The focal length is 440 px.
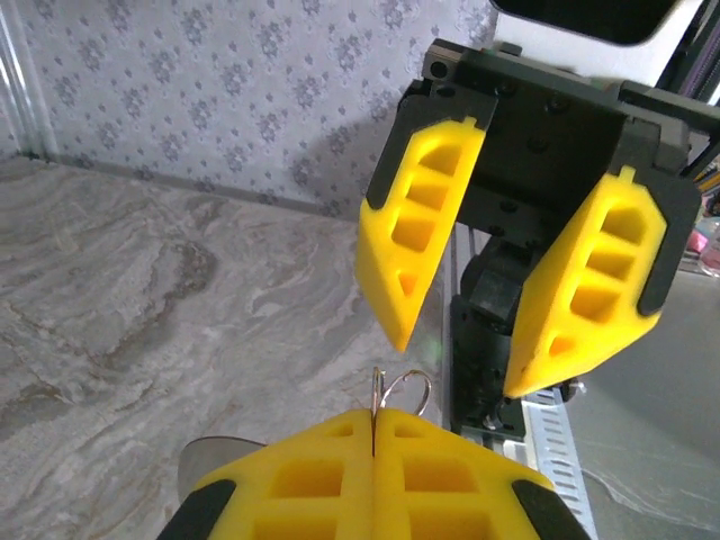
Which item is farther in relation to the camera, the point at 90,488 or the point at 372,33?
the point at 372,33

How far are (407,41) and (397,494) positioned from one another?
2.145 feet

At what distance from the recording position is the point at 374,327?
0.507m

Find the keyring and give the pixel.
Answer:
[407,376]

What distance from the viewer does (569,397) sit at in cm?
46.3

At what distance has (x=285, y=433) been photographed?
0.384 m

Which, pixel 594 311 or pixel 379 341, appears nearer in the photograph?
pixel 594 311

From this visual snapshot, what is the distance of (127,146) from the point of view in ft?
2.529

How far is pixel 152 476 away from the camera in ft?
1.112

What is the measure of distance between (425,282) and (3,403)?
0.426m

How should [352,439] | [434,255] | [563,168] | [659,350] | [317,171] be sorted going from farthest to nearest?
1. [317,171]
2. [659,350]
3. [563,168]
4. [434,255]
5. [352,439]

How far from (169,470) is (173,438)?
0.096ft

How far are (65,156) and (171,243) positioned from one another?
15.86 inches

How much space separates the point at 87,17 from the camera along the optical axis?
25.88 inches

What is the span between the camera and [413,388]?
444 millimetres

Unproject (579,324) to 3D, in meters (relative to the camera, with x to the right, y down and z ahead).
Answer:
(0.053, 0.013, 0.109)

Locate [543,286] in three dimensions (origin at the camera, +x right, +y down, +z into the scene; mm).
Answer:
(52, 5, 128)

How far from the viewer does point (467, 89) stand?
13.5 centimetres
